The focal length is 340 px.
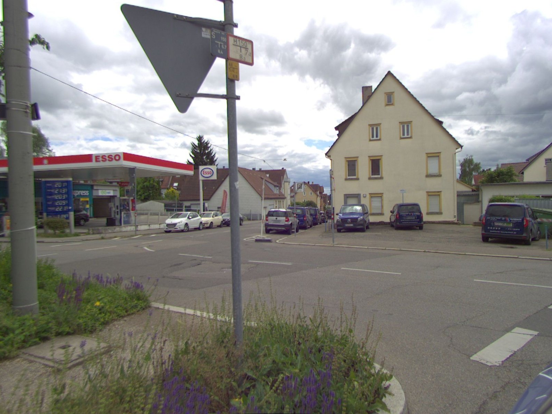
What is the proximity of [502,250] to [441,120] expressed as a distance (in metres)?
22.3

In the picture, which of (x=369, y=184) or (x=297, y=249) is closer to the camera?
(x=297, y=249)

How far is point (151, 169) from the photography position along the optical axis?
96.4 feet

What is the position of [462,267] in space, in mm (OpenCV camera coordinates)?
(4832, 1506, 8917)

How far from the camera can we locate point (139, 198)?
2452 inches

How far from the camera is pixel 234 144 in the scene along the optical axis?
9.09ft

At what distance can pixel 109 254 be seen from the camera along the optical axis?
1147 centimetres

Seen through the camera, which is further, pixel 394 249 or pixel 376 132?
pixel 376 132

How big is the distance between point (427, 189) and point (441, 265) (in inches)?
816

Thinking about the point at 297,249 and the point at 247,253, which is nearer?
the point at 247,253

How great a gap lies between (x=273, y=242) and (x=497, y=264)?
890cm

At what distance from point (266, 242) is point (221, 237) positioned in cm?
296

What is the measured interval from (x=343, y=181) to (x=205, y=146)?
183 ft

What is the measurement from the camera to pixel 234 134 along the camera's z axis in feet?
9.01

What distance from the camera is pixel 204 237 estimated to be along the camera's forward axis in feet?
58.1

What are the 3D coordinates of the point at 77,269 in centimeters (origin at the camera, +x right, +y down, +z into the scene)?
(-499, 151, 859)

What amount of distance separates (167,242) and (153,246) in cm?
156

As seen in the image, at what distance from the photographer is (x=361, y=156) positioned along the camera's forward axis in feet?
96.5

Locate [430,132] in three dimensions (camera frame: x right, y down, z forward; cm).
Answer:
(1266, -583, 2798)

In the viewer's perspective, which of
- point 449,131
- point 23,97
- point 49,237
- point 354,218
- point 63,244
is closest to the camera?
point 23,97

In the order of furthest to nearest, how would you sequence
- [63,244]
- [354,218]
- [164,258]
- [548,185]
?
[548,185] → [354,218] → [63,244] → [164,258]

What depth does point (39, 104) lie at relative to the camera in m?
4.26

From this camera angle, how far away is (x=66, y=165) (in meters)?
26.2
